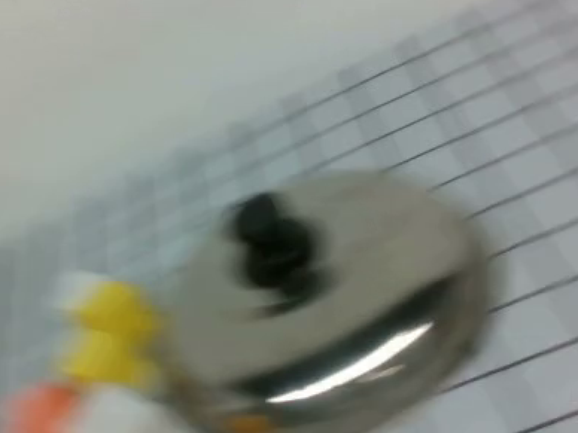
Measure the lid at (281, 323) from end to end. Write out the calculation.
Actual size ~ 19.5 cm
Edges: (168, 363), (483, 254)
Size in pixels = sqrt((483 - 168)**2 + (363 - 254)**2) = 333 px
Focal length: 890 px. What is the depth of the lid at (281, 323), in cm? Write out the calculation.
Distance from the camera = focal length * actual size / size in pixels = 890 * 19.5 / 333 = 52.1 cm
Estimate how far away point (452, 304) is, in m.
0.480
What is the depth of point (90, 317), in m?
0.579
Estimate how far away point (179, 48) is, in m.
0.735
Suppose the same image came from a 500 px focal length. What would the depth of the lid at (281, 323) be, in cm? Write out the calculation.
Distance from the camera = focal length * actual size / size in pixels = 500 * 19.5 / 333 = 29.3 cm
